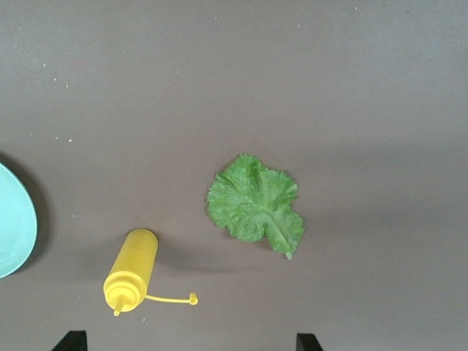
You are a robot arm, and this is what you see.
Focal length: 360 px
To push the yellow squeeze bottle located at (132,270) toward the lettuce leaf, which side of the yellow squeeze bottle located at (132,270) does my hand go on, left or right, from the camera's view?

Left.

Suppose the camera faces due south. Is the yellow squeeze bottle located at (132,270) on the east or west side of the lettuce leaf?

East.

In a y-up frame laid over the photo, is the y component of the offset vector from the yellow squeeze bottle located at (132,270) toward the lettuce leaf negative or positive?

Positive.

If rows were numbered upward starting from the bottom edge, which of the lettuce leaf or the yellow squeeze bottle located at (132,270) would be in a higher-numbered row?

The lettuce leaf.

